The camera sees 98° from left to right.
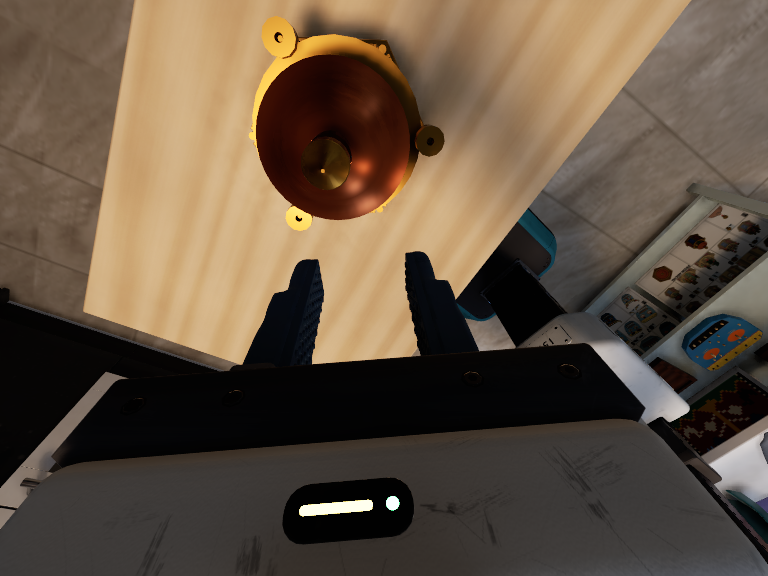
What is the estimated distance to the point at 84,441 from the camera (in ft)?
0.206

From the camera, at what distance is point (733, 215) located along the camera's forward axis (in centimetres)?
125.9

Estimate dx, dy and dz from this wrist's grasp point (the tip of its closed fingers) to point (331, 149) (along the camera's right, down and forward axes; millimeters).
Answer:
(-19, -68, 18)

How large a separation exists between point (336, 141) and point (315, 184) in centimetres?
2.6

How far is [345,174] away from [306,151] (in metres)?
0.024

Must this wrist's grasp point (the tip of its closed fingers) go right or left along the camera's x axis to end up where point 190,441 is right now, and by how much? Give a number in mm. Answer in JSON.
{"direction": "left", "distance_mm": 26}

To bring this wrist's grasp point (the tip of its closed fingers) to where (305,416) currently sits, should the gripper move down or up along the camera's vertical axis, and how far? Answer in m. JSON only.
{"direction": "down", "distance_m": 0.032}

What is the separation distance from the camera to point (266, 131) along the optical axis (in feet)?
0.785

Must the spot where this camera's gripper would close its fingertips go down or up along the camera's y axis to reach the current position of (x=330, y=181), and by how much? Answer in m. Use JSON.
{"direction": "up", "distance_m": 0.053}

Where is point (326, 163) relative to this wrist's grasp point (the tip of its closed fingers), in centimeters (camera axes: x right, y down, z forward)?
(-2.1, -6.0, 1.5)

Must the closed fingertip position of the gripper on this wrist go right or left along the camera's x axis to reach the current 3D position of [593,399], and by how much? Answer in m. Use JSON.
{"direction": "right", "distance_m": 0.050}

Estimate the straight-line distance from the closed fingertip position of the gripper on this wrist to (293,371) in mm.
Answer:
92

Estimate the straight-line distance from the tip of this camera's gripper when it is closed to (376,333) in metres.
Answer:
0.406

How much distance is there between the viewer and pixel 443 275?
0.511 meters

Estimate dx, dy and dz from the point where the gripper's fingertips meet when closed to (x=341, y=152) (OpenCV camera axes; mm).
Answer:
(-13, -68, 21)

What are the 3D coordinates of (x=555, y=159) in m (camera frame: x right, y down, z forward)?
(0.222, -0.166, 0.433)

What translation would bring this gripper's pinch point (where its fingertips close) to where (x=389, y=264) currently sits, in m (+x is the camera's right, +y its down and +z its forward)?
(0.018, -0.028, 0.332)

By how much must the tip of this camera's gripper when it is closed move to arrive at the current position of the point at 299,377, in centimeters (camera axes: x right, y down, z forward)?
(-0.9, 2.7, -8.9)

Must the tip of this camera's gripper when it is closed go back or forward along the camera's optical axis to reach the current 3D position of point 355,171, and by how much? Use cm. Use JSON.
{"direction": "forward", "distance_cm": 7.0}
